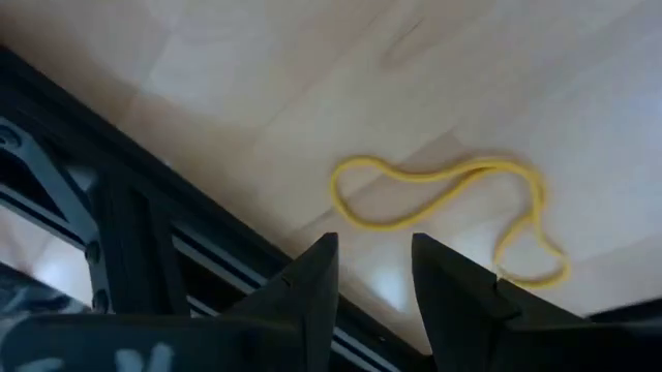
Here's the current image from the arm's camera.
> Depth estimate for the point at (302, 66), please.
11.9 cm
> Checking: how far is the point at (428, 297) from my camera right now?
8.8 cm
> What's the camera's distance to the point at (87, 93)?
14.1 cm
> How much distance separates the camera from the point at (52, 37)?
12.8 cm
> For the log: distance between the point at (52, 37) and the point at (538, 191)?
20.0 cm
> How far is the point at (166, 95) from me, looking through this camera?
13.6 cm
> What depth does the camera see the point at (538, 191) at?
13.5 cm
> So how far away from us is the point at (623, 179) in this picture?
12.6 cm
